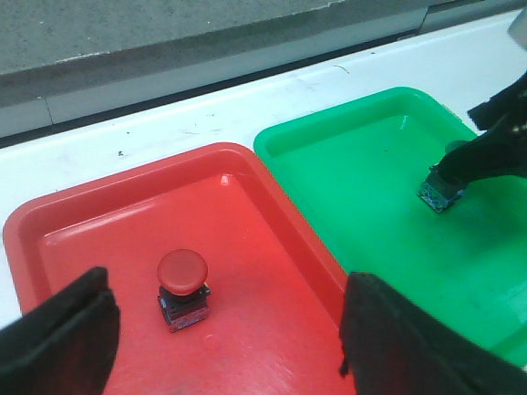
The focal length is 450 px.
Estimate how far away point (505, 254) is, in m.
0.463
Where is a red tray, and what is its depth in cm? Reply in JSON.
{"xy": [250, 371], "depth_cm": 36.8}
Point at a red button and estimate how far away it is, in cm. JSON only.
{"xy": [183, 269], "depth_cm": 33.8}
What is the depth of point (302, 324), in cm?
39.7
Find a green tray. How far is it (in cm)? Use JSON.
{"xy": [351, 161], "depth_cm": 53.4}
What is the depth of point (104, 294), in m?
0.097
